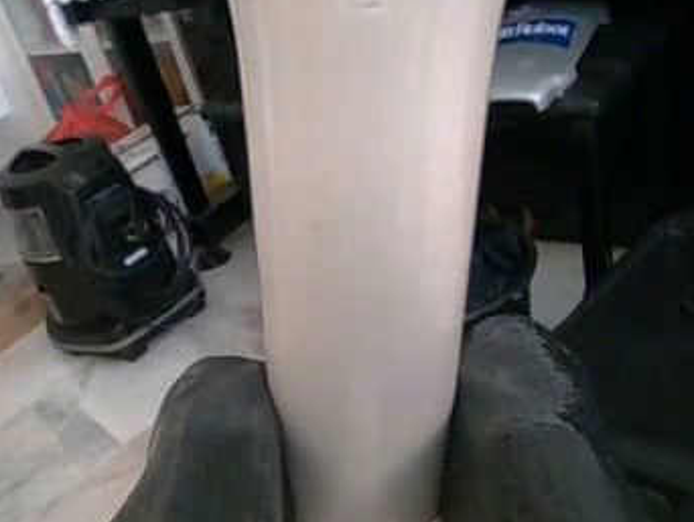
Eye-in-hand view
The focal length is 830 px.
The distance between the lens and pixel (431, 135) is 0.070 m.
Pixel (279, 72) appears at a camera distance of 0.069 m.
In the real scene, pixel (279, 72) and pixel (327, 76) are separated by 0.004 m, point to point.
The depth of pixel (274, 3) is 0.067 m.
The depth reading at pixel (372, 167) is 0.070 m.
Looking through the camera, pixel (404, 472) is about 0.086 m away.
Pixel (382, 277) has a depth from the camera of 0.074 m.
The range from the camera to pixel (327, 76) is 0.068 m.
